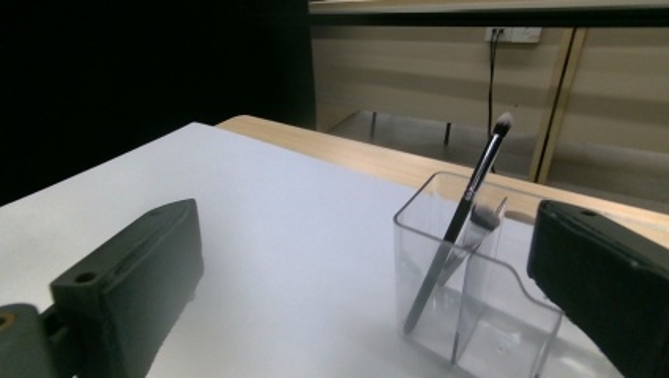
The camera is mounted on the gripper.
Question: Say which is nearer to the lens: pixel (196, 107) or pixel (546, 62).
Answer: pixel (196, 107)

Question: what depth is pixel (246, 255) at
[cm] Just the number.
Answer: 31.9

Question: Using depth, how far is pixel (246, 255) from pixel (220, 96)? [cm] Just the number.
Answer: 86.5

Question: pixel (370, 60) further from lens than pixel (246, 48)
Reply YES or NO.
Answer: YES.

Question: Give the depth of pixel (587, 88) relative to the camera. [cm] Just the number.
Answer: 115.3

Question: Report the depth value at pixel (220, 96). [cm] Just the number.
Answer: 106.3

